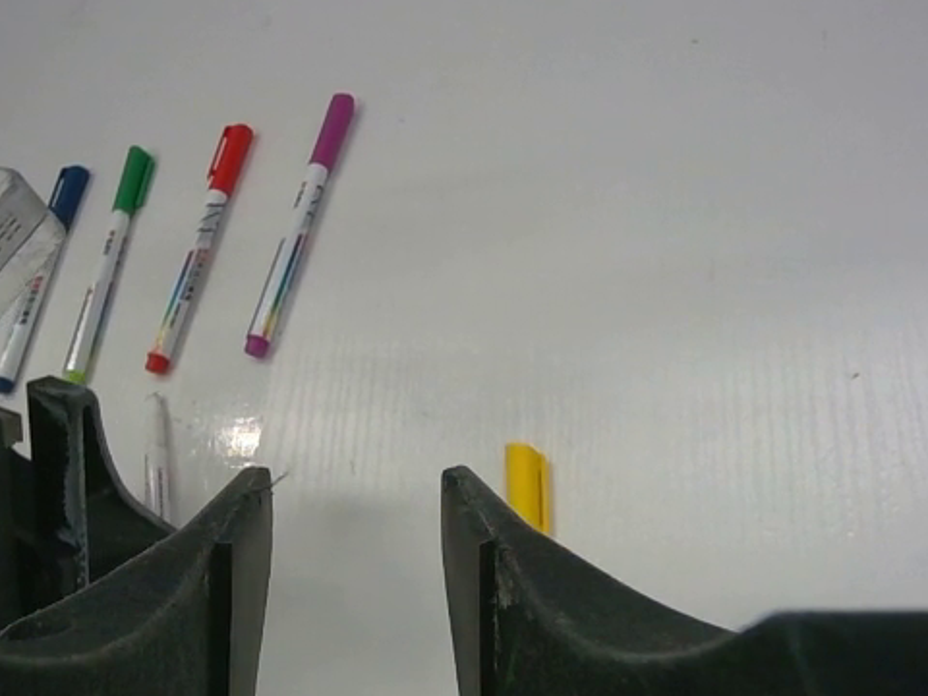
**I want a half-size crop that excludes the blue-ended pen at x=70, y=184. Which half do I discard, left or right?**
Left

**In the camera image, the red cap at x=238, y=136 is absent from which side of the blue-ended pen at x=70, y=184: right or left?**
Left

